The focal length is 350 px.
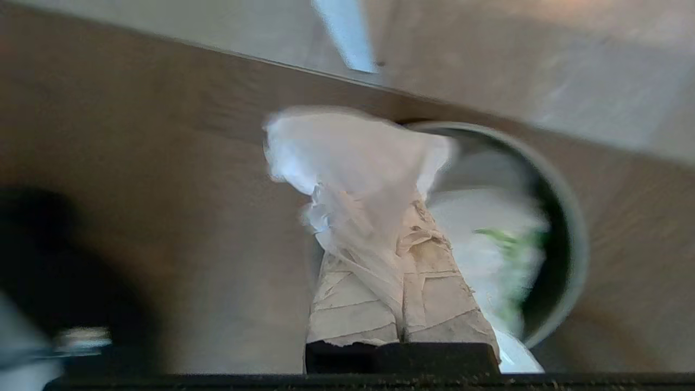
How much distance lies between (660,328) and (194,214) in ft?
2.695

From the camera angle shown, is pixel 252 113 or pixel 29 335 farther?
pixel 252 113

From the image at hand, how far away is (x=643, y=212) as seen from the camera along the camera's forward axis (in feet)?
1.825

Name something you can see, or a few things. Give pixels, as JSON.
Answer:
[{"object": "bag", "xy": [358, 157]}]

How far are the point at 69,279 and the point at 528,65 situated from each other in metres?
0.739

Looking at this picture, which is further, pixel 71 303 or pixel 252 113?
pixel 252 113

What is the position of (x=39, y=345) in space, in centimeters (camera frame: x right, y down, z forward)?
(-36.8, 17.7, 41.1)

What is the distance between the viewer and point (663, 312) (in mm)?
576

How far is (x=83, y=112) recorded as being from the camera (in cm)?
60.9

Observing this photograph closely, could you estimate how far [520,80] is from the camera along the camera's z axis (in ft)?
1.755

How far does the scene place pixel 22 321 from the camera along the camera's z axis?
0.402 m

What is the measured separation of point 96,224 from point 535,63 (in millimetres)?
802

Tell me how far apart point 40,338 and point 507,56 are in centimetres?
73.1

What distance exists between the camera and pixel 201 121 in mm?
590

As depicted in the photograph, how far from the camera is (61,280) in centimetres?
46.7

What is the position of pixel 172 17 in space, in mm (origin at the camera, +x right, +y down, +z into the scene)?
(-290, -296, 568)

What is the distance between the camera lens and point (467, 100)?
0.546 m
